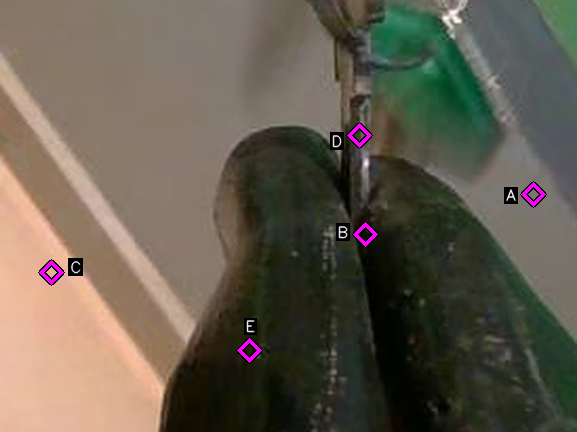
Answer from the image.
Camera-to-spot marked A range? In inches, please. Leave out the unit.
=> 20.4
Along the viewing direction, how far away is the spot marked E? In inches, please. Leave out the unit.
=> 2.5
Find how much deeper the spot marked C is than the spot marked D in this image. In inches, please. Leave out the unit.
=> 31.2
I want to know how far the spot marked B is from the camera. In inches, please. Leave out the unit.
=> 3.1
